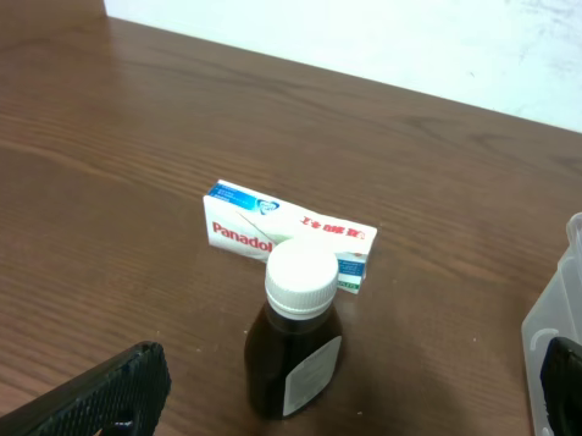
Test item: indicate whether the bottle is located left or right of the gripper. Left.
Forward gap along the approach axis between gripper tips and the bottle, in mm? Around 61 millimetres.
